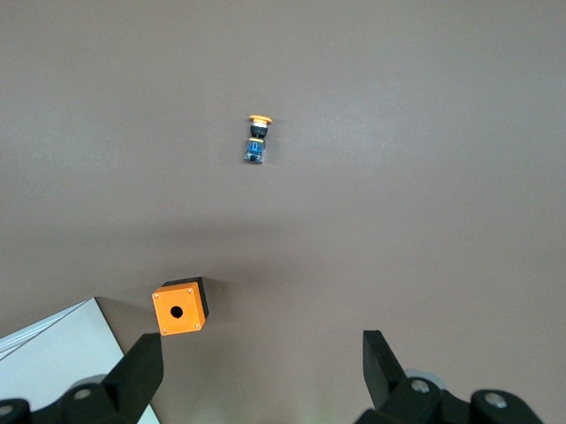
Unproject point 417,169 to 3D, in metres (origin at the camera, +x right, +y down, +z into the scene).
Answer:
(0.237, -0.079, 0.609)

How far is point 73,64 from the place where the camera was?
59.4cm

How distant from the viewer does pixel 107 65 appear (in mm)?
594

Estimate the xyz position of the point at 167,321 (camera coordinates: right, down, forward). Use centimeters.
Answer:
(-20.3, 18.6, 58.9)

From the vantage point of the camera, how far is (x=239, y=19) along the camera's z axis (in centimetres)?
58.0

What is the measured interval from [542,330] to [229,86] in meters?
0.739

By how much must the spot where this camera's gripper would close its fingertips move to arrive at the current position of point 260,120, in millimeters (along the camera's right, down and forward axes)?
(-31, -216, 412)

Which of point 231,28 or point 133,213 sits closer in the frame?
point 231,28

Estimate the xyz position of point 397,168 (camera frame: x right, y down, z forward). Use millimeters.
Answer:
(200, -81, 610)

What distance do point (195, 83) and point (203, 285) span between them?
1.205 feet

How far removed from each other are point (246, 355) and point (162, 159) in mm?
404

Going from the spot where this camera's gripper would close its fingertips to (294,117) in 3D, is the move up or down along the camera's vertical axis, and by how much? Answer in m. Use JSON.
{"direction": "up", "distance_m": 0.229}

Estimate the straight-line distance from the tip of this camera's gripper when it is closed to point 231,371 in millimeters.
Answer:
571

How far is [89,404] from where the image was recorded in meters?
0.099

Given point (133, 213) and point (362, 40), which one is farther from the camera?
point (133, 213)

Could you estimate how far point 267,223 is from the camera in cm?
62.7

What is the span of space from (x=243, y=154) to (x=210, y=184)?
0.082 metres

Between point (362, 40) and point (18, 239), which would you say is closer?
point (362, 40)

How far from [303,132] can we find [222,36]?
0.214 metres

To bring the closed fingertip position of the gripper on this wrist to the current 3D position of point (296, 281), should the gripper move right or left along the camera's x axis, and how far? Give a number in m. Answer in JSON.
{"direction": "right", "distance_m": 0.032}

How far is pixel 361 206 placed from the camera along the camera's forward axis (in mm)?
620

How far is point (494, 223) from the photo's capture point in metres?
0.620

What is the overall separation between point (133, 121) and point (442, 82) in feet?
1.791

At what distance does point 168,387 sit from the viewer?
67.4 cm

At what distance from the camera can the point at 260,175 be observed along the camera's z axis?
2.017ft
